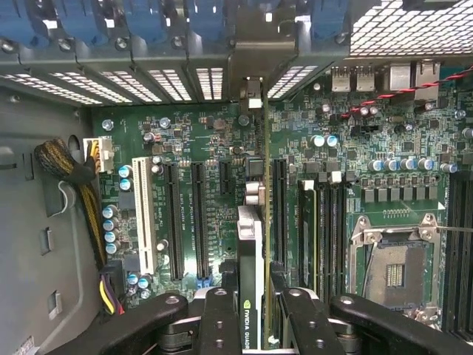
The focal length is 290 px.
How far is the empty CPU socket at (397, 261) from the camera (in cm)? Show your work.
Actual size ≈ 7.4 cm
Edges: (352, 260), (439, 262)
Apparent size = sqrt((439 - 352)^2 + (262 - 260)^2) = 87 px
Distance = focal length * actual size / apparent size = 290 * 7.4 / 87 = 24.7 cm
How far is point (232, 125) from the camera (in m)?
0.218
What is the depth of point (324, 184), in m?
0.214
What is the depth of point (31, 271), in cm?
14.9
